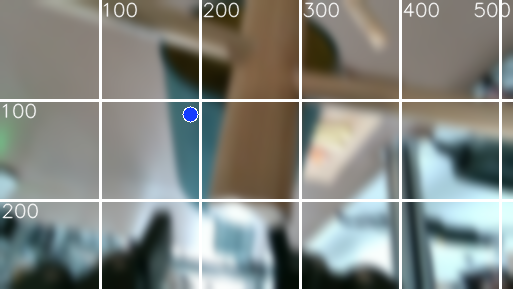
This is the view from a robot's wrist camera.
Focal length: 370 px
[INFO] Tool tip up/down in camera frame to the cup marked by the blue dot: up
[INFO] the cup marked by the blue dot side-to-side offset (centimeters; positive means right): -1.0
